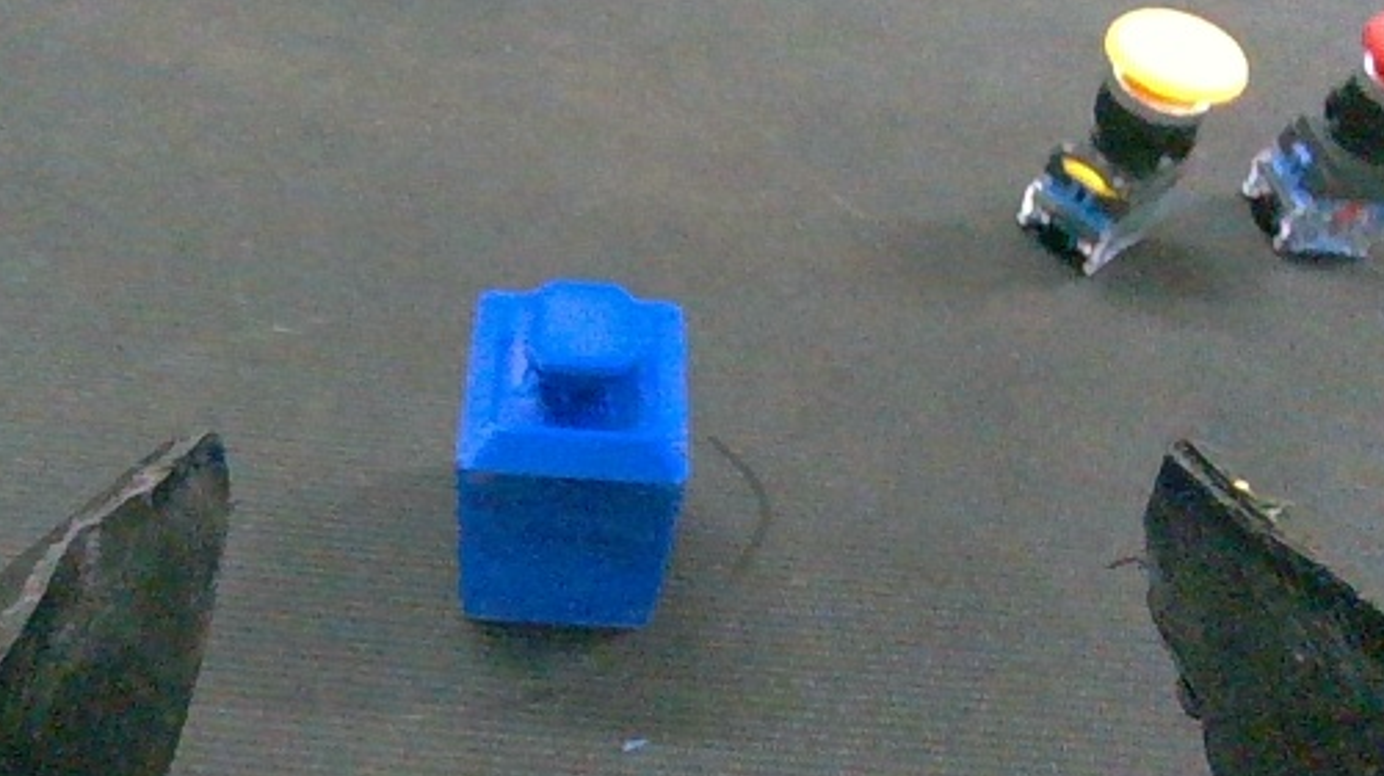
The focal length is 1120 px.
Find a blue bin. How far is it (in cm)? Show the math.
Position in the image: (575, 404)
Endpoints: (457, 454), (689, 454)
Span in pixels = 689 - 457 = 232 px
Actual span ≈ 4.5 cm
Distance from the camera = focal length * actual span / span in pixels = 1120 * 4.5 / 232 = 21.7 cm
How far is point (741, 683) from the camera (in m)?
0.26
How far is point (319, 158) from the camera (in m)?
0.38
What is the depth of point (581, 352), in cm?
21.2
